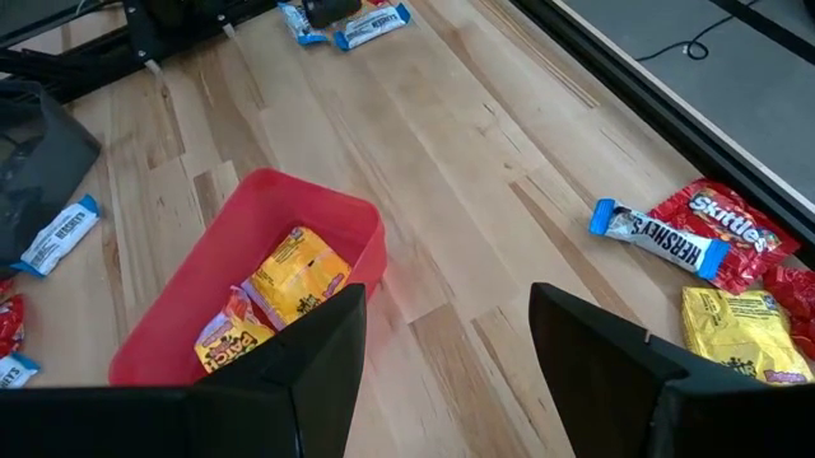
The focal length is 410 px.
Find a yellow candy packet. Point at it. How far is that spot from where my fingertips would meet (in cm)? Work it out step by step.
Where the fingertips would meet: at (455, 298), depth: about 10.9 cm
Yellow candy packet: at (303, 272), depth: about 34.0 cm
Forward = object depth - fingertip depth = 34.0 - 10.9 = 23.1 cm
Right of the fingertips: about -10.3 cm
Down from the fingertips: about 1.8 cm
Total distance = sqrt(forward^2 + right^2 + down^2) = sqrt(23.1^2 + (-10.3)^2 + 1.8^2) = 25.4 cm
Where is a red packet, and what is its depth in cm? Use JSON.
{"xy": [706, 210], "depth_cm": 31.5}
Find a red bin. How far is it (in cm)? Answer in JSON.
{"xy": [275, 202], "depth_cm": 35.3}
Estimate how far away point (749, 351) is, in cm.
26.1
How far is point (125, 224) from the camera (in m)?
0.414
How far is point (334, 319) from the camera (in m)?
0.081
